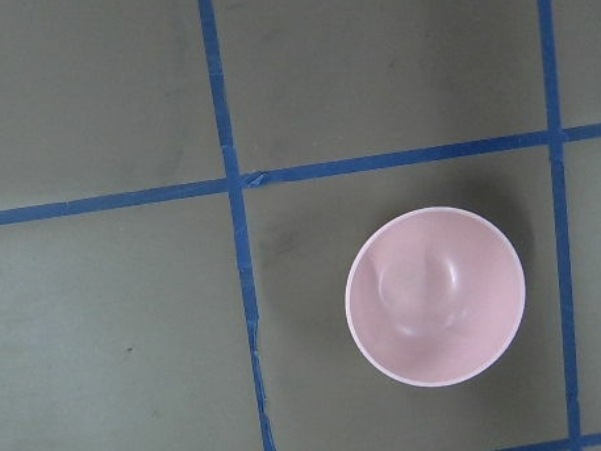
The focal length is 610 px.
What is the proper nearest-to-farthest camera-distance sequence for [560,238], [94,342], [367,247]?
[367,247]
[94,342]
[560,238]

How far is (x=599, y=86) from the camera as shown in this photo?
1.497 feet

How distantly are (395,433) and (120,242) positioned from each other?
0.825ft

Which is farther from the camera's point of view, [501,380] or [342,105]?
[501,380]

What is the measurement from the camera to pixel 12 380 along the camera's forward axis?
16.91 inches

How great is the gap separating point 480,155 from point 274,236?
16.0cm

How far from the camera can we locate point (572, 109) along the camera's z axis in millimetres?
456

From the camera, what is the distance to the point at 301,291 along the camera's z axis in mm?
447

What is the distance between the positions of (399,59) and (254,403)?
27.0cm

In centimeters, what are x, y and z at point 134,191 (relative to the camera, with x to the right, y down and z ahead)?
(-11.7, -2.4, 42.8)

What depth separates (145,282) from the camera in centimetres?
43.4

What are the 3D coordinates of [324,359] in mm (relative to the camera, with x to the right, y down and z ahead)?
(18, 100, 453)

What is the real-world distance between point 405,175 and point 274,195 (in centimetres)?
9.6

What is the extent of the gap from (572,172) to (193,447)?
347 millimetres

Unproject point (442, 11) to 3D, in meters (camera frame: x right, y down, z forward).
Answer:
(0.099, -0.149, 0.441)

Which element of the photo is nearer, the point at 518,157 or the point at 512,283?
the point at 512,283

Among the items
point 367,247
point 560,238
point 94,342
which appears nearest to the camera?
point 367,247

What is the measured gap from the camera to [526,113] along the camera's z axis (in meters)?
0.453

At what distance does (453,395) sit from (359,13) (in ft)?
0.945

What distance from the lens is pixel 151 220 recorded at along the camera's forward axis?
0.431 metres

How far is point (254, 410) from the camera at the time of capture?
1.477 ft

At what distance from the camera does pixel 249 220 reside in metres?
0.439

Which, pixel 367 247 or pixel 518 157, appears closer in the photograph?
pixel 367 247
